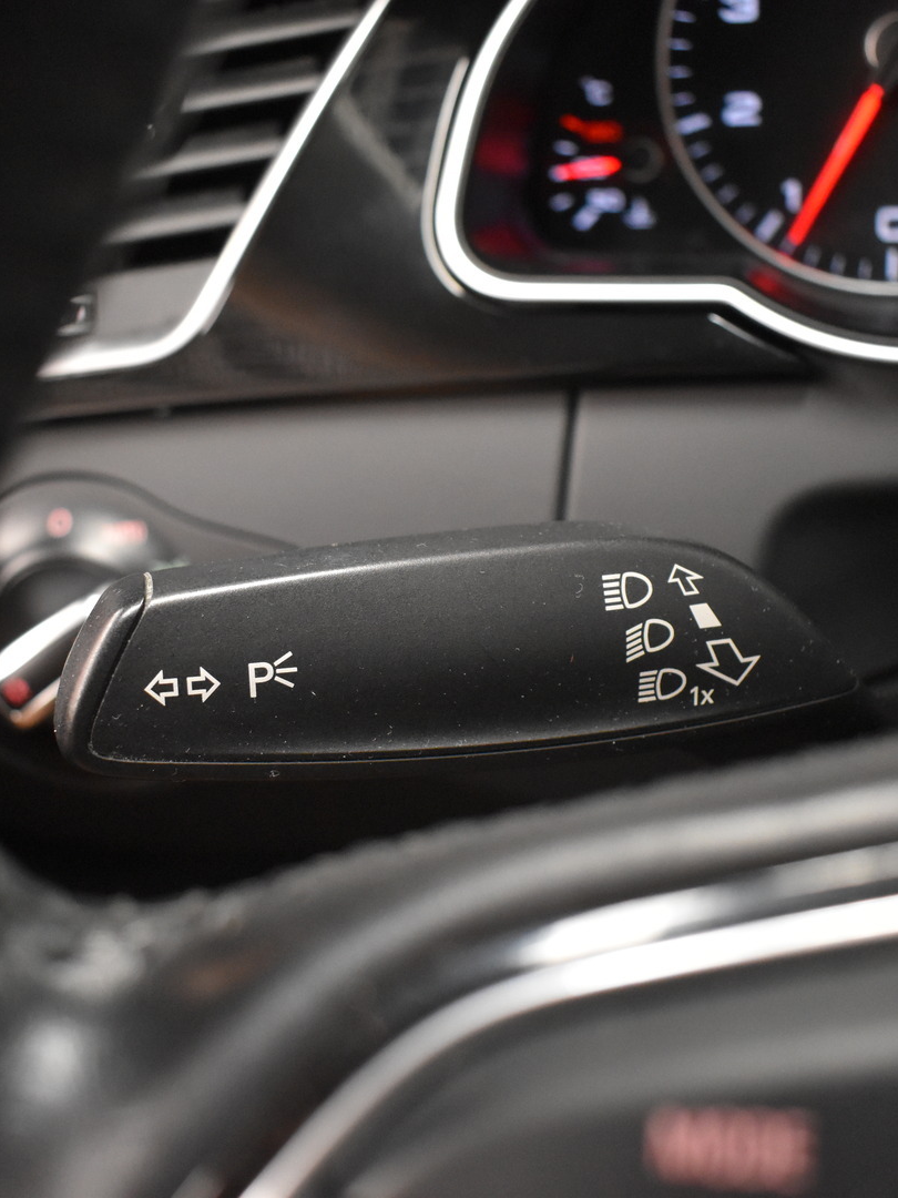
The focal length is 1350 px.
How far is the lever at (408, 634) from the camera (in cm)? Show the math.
Edges: (56, 734), (845, 658)
Physical size: about 11.5 cm
Apparent size = sqrt((845 - 56)^2 + (734 - 658)^2) = 793 px
Depth = focal length * physical size / apparent size = 1350 * 11.5 / 793 = 19.6 cm
